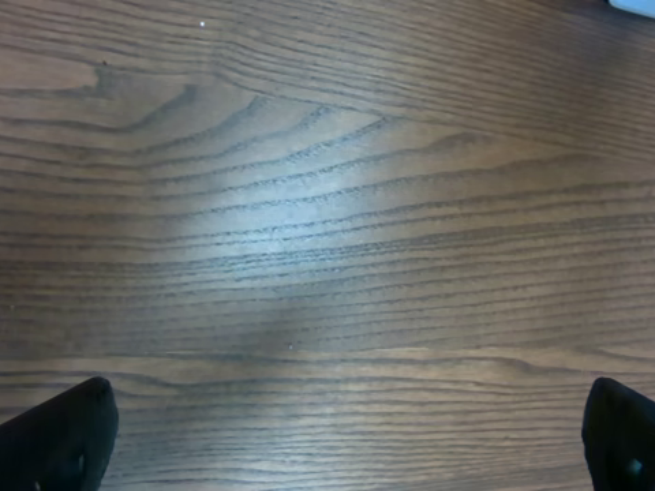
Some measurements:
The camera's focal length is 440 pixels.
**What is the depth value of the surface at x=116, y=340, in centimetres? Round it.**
19 centimetres

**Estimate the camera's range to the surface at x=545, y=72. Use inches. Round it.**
10 inches

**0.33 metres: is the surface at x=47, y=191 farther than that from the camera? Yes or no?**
no

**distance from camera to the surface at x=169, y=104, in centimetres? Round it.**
20 centimetres

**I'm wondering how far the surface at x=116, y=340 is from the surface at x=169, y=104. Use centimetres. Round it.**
11 centimetres

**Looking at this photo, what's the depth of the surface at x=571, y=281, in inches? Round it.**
10 inches

